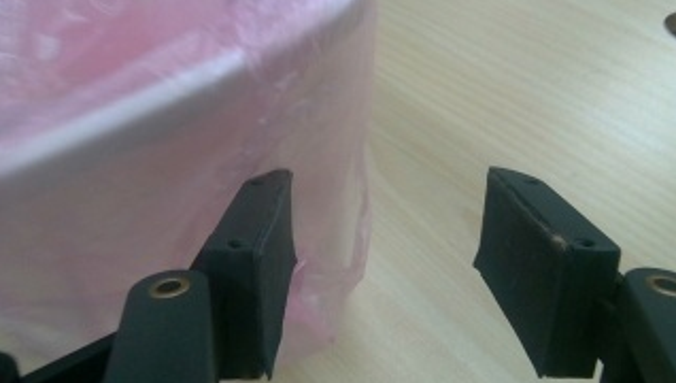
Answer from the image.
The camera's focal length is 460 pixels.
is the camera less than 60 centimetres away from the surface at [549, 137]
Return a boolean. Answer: true
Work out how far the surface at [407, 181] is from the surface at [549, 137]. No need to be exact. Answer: 10 centimetres
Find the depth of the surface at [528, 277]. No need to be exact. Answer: 8 centimetres
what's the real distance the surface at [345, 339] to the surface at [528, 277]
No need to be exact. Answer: 14 centimetres
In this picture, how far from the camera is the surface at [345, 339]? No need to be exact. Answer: 21 centimetres
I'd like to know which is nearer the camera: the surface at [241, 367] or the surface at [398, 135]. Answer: the surface at [241, 367]
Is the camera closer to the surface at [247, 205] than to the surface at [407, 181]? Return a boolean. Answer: true
